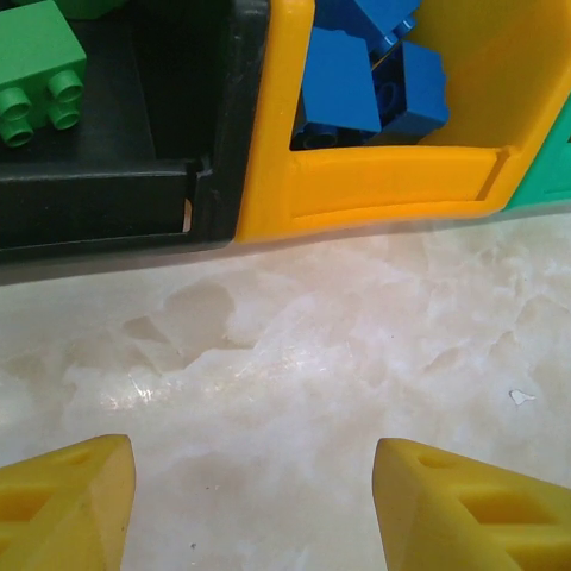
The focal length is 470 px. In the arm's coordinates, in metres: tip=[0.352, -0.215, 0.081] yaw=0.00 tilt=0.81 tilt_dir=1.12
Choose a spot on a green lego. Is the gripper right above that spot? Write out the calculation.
Green lego: at (0, 74)
Where the gripper would land: (168, 441)
Gap right in the image ≈ -0.060 m
Gap up in the image ≈ 0.095 m
Image right, in the arm's axes = (cos(yaw), sin(yaw)) = (cos(0.00), sin(0.00)) = (1.000, 0.000)
Image up, in the arm's axes = (-sin(yaw), cos(yaw)) = (0.000, 1.000)
Move = gap right * image right + gap up * image up = -0.060 * (1.000, 0.000) + 0.095 * (0.000, 1.000) = (-0.060, 0.095) m
Target = tip + move = (0.352, -0.215) + (-0.060, 0.095) = (0.292, -0.120) m
Length of the move = sqrt((-0.060)^2 + 0.095^2) = 0.112 m
Lined up (within 0.02 m)? 0.112 >= 0.02, so no
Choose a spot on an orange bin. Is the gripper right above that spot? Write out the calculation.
Orange bin: at (515, 56)
Where the gripper would land: (168, 441)
Gap right in the image ≈ 0.103 m
Gap up in the image ≈ 0.135 m
Image right, in the arm's axes = (cos(yaw), sin(yaw)) = (cos(0.00), sin(0.00)) = (1.000, 0.000)
Image up, in the arm's axes = (-sin(yaw), cos(yaw)) = (0.000, 1.000)
Move = gap right * image right + gap up * image up = 0.103 * (1.000, 0.000) + 0.135 * (0.000, 1.000) = (0.103, 0.135) m
Target = tip + move = (0.352, -0.215) + (0.103, 0.135) = (0.455, -0.080) m
Length of the move = sqrt(0.103^2 + 0.135^2) = 0.170 m
Lined up (within 0.02 m)? 0.170 >= 0.02, so no
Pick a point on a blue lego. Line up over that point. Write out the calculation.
Blue lego: at (409, 80)
Where the gripper would land: (168, 441)
Gap right in the image ≈ 0.077 m
Gap up in the image ≈ 0.134 m
Image right, in the arm's axes = (cos(yaw), sin(yaw)) = (cos(0.00), sin(0.00)) = (1.000, 0.000)
Image up, in the arm's axes = (-sin(yaw), cos(yaw)) = (0.000, 1.000)
Move = gap right * image right + gap up * image up = 0.077 * (1.000, 0.000) + 0.134 * (0.000, 1.000) = (0.077, 0.134) m
Target = tip + move = (0.352, -0.215) + (0.077, 0.134) = (0.429, -0.081) m
Length of the move = sqrt(0.077^2 + 0.134^2) = 0.155 m
Lined up already (within 0.02 m)? 0.155 >= 0.02, so no
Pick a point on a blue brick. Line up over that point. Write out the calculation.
Blue brick: at (338, 100)
Where the gripper would land: (168, 441)
Gap right in the image ≈ 0.043 m
Gap up in the image ≈ 0.115 m
Image right, in the arm's axes = (cos(yaw), sin(yaw)) = (cos(0.00), sin(0.00)) = (1.000, 0.000)
Image up, in the arm's axes = (-sin(yaw), cos(yaw)) = (0.000, 1.000)
Move = gap right * image right + gap up * image up = 0.043 * (1.000, 0.000) + 0.115 * (0.000, 1.000) = (0.043, 0.115) m
Target = tip + move = (0.352, -0.215) + (0.043, 0.115) = (0.395, -0.100) m
Length of the move = sqrt(0.043^2 + 0.115^2) = 0.123 m
Lined up already (within 0.02 m)? 0.123 >= 0.02, so no
